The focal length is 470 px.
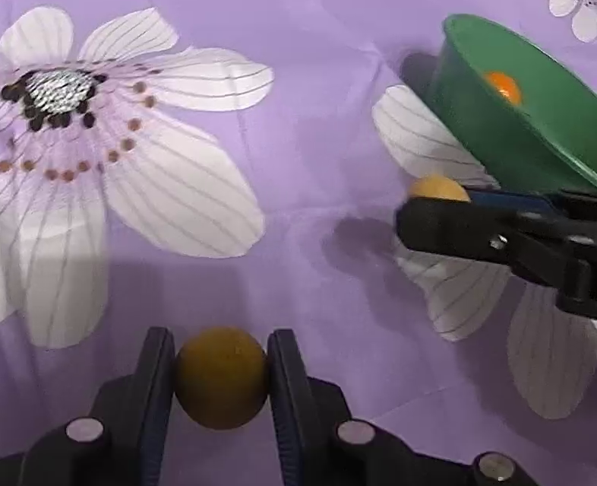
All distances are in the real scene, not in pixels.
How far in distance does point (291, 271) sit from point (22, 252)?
119 millimetres

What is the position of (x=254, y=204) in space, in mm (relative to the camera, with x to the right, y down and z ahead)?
(-22, -19, 230)

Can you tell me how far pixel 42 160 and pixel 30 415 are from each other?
11.6cm

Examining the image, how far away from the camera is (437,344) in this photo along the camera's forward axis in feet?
0.722

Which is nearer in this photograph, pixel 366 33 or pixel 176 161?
pixel 176 161

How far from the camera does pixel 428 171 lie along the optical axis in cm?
27.2

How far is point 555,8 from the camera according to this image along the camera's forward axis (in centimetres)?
69.0

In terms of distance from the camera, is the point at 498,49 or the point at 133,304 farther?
the point at 498,49

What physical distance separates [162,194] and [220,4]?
0.681 feet

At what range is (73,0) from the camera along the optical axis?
0.911 ft

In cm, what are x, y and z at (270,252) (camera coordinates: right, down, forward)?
(-1.3, 0.5, 21.7)

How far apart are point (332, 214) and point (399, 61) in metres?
0.198

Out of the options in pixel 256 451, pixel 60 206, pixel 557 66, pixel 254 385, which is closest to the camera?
pixel 254 385

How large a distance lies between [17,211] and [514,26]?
813 mm

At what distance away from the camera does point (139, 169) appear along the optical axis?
215mm

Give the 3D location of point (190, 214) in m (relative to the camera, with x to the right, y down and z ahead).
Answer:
(-0.050, -0.013, 0.213)

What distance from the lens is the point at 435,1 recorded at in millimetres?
581

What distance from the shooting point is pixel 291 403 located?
8.9cm

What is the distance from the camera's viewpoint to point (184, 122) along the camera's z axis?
22.6 centimetres

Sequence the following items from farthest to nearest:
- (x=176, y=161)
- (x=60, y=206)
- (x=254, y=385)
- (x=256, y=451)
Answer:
(x=176, y=161) → (x=60, y=206) → (x=256, y=451) → (x=254, y=385)

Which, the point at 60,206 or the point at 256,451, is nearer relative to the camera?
the point at 256,451

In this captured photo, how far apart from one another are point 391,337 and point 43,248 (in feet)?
0.524

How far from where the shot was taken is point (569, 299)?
3.86 inches
